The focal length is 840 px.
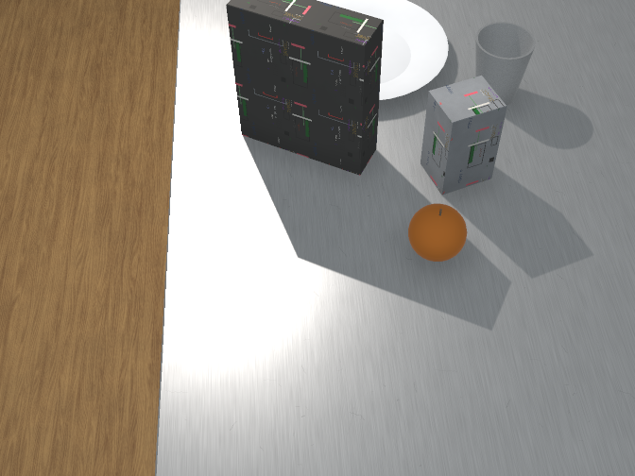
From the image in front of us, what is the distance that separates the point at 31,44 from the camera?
242.1 centimetres

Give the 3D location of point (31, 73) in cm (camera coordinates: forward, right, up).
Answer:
(234.4, -78.3, 45.2)

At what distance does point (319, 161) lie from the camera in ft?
3.614

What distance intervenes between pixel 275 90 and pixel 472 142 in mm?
251

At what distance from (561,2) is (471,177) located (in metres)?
0.436

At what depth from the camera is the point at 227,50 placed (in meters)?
1.248

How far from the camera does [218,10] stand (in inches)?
51.50

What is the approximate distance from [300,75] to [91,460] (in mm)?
977

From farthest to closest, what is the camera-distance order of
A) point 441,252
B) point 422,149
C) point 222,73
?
point 222,73
point 422,149
point 441,252

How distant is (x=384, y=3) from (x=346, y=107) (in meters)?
0.355

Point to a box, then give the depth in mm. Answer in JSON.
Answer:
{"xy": [308, 77], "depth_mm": 999}

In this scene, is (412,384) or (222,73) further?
(222,73)

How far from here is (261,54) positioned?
1.006 meters

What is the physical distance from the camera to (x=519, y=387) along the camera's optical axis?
0.891 m

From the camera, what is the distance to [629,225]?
3.375ft

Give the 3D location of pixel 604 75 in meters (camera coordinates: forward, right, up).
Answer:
(1.205, 0.418, 0.238)

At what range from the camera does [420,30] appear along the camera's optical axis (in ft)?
4.111

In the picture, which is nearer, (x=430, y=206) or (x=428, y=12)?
(x=430, y=206)

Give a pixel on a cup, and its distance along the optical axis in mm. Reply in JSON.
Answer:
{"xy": [504, 46], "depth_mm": 1156}
